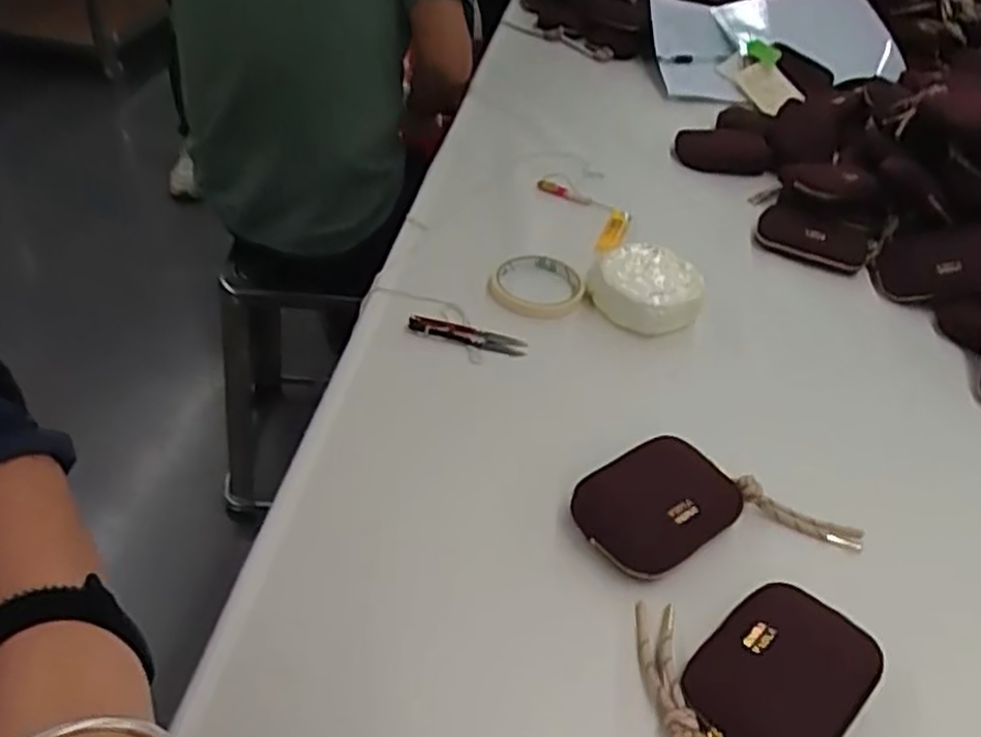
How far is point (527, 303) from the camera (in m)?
0.738
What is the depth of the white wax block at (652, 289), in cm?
73.2
